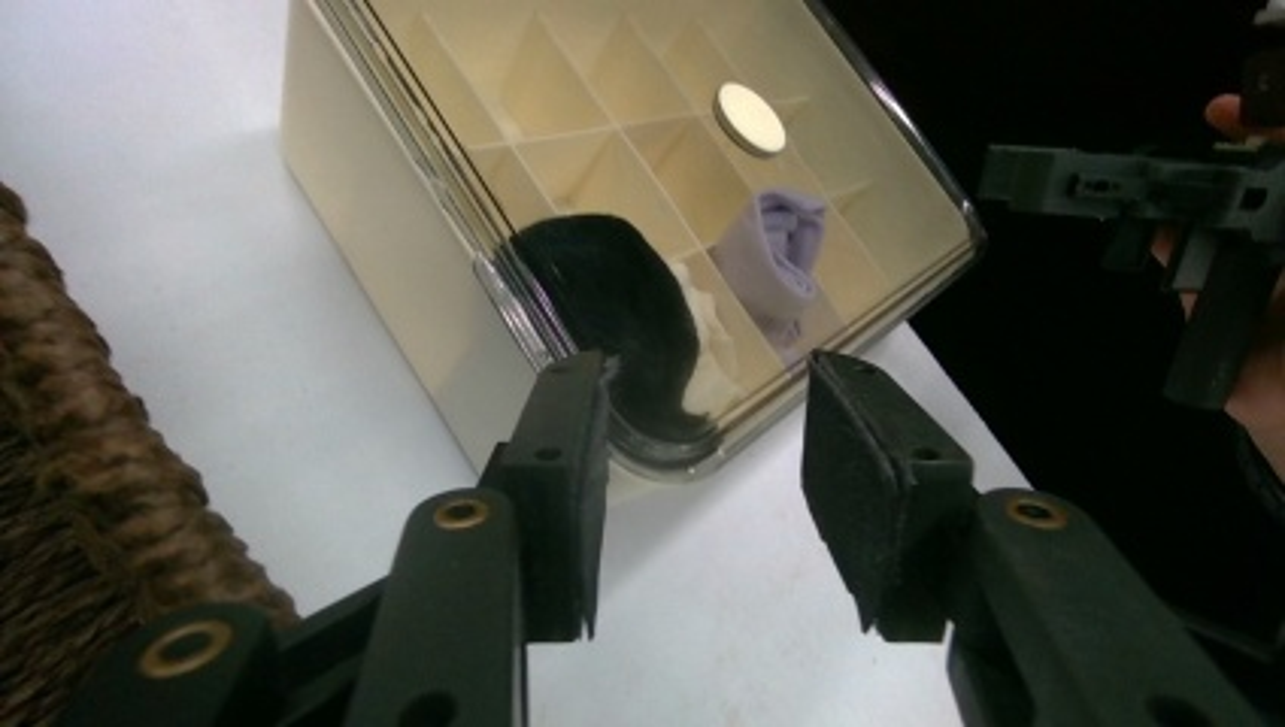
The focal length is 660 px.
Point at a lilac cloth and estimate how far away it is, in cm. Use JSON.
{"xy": [765, 249], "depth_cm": 24.5}
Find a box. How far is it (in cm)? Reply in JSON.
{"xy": [683, 131], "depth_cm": 31.6}
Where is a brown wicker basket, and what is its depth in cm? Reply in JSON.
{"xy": [110, 501], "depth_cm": 7.3}
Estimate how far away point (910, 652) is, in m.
0.30
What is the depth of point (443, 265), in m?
0.18
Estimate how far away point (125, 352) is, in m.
0.18
